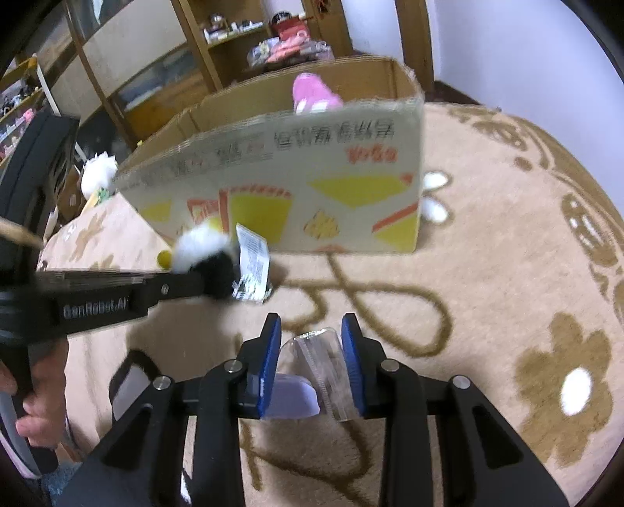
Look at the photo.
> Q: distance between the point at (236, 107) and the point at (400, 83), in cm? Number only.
17.5
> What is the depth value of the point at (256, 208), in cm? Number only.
15.1
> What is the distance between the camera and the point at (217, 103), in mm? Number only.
215
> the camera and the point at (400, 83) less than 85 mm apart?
No.
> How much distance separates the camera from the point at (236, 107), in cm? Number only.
22.0
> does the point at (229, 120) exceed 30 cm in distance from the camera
No.
